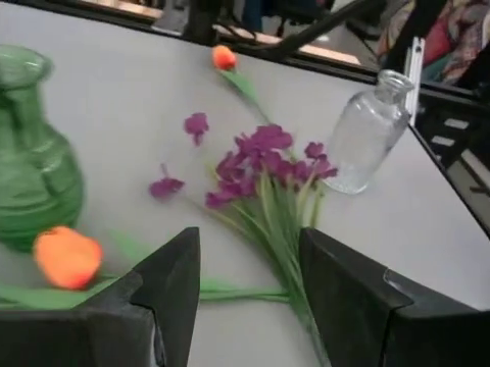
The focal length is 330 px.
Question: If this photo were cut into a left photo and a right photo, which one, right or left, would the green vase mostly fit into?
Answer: Left.

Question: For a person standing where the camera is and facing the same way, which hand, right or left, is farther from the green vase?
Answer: Right.

